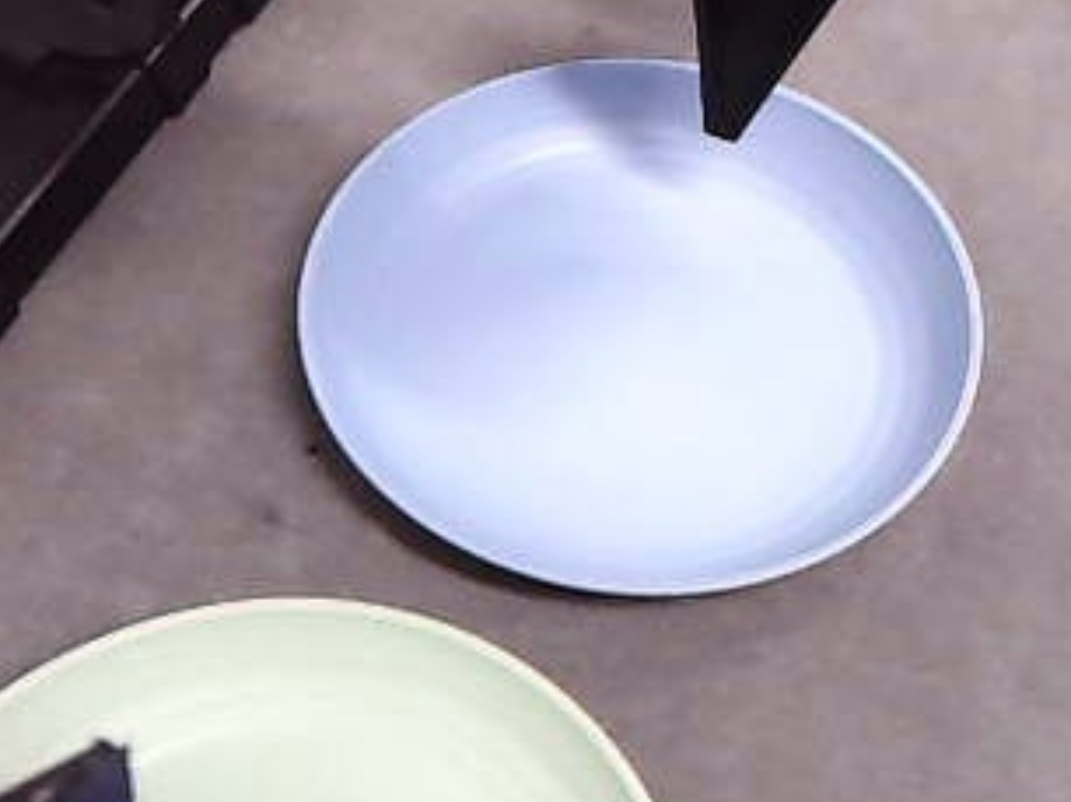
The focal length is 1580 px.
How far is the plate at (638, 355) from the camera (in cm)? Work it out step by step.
Physical size ≈ 19.9 cm
Edge pixels: (313, 247), (968, 411)
Size in the image = sqrt((968 - 313)^2 + (411 - 247)^2) = 675 px
Distance = focal length * physical size / size in the image = 1580 * 19.9 / 675 = 46.6 cm
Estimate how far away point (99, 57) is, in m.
0.512
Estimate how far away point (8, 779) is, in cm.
38.1
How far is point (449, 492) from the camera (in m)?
0.447
